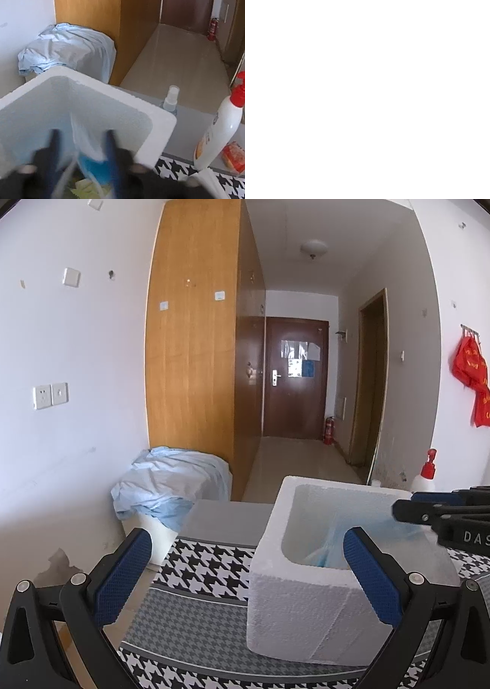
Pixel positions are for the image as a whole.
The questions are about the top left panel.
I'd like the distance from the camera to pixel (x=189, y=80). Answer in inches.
About 76.8 inches
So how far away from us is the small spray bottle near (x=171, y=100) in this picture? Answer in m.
About 0.293 meters
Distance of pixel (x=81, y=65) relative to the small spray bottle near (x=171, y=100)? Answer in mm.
About 866 millimeters
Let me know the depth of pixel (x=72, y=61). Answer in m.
About 1.014 meters
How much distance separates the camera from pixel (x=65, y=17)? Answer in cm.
About 134.9 centimeters
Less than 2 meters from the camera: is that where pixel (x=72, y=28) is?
Yes
